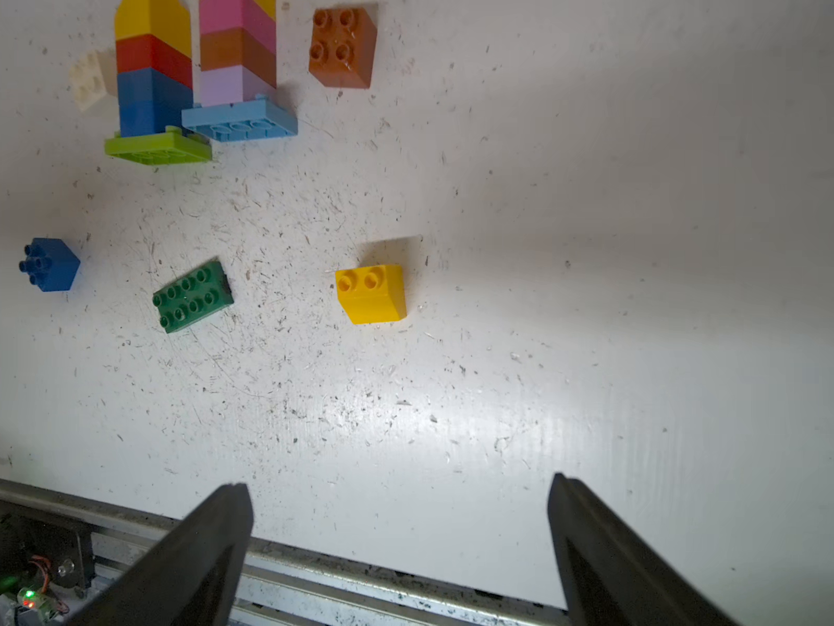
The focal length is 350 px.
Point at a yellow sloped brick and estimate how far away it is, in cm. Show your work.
Position in the image: (371, 294)
Opposite edges: (368, 266), (374, 323)
Size in the image = √((374 - 368)² + (323 - 266)²) = 57 px
True size ≈ 3.5 cm
Distance from the camera = focal length · true size / size in the image = 350 · 3.5 / 57 = 21.5 cm
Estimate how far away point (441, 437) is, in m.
0.223
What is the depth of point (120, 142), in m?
0.238
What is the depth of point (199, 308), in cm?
25.8
